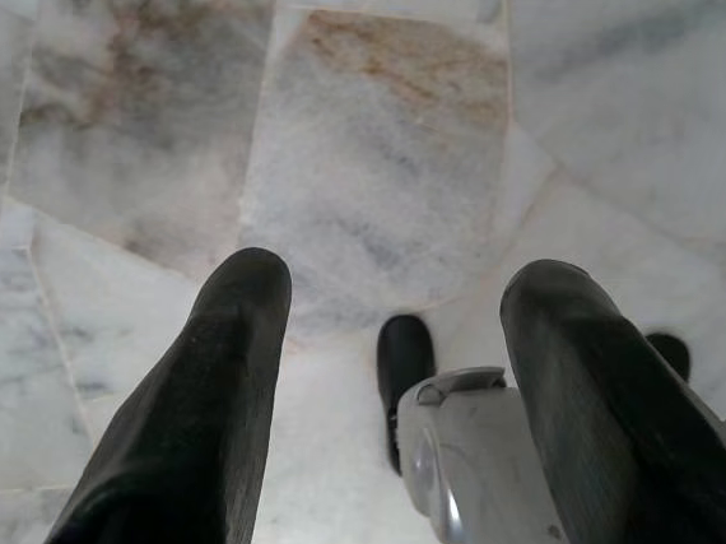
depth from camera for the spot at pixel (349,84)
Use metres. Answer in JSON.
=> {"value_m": 0.651}
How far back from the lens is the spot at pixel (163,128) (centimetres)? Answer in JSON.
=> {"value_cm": 66.1}
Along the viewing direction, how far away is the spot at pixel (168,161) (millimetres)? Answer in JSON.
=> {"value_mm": 661}
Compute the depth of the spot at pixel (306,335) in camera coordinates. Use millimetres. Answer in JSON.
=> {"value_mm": 653}
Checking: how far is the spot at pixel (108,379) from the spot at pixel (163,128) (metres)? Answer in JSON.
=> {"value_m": 0.335}
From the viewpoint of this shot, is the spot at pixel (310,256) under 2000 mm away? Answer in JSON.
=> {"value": true}
